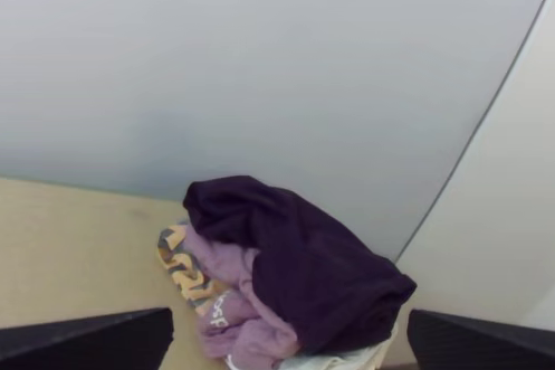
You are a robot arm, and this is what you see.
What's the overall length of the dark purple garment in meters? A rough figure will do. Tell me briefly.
0.27 m end to end.
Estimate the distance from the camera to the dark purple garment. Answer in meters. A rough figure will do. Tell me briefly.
Around 0.35 m.
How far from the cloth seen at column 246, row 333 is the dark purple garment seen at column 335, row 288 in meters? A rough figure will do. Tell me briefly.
It comes to 0.10 m.
